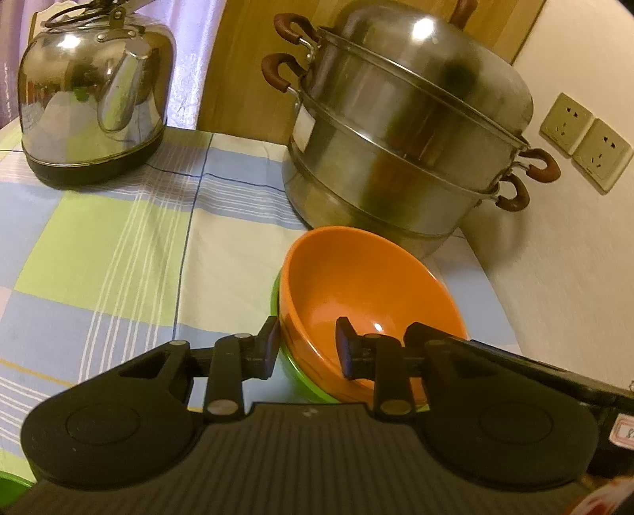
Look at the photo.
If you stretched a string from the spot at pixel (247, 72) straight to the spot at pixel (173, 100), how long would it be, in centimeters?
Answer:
12.7 cm
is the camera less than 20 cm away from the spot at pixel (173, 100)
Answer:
nope
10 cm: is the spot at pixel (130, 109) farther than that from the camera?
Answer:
yep
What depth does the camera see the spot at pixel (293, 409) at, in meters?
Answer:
0.060 m
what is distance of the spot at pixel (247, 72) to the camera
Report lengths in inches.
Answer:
15.0 in
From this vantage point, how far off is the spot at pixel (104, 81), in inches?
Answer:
8.0 in
